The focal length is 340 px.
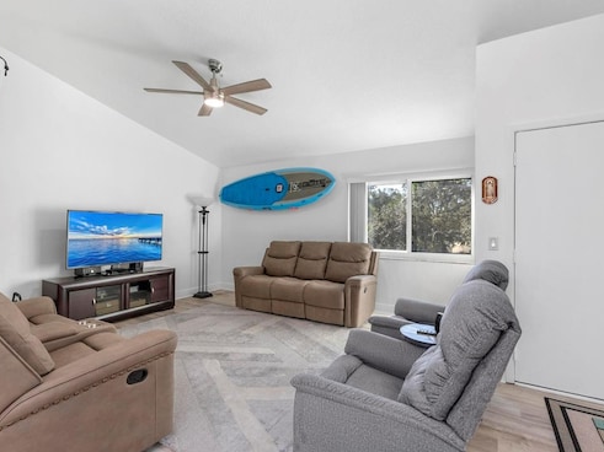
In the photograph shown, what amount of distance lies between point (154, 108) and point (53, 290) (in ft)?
8.05

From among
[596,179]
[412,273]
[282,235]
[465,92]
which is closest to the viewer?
[596,179]

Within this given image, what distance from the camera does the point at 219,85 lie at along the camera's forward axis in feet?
12.0

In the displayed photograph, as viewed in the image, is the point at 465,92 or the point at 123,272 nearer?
the point at 465,92

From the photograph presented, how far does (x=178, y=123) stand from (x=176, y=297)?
2678 mm

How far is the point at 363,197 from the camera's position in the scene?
4901mm

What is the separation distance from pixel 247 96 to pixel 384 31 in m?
1.77

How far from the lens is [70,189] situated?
415 cm

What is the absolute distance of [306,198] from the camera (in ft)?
16.9

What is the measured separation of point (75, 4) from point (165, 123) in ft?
6.65

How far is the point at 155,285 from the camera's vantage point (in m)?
4.55

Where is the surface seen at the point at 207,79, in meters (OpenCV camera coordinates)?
(-1.02, -1.59, 3.62)

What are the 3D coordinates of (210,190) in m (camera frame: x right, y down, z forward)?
(-1.63, -0.63, 6.03)

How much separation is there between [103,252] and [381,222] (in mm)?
3684

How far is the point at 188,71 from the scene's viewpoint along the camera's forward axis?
8.87 ft

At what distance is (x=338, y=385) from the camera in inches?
54.9

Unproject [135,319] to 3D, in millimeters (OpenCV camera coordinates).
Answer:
(-2097, 1187, 4272)

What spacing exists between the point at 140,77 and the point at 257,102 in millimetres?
1308

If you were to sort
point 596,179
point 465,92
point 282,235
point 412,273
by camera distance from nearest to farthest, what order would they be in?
point 596,179 < point 465,92 < point 412,273 < point 282,235

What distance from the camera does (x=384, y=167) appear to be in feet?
15.4

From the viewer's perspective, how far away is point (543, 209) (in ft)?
8.18

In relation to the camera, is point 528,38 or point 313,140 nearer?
point 528,38

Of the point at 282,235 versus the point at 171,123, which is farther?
the point at 282,235
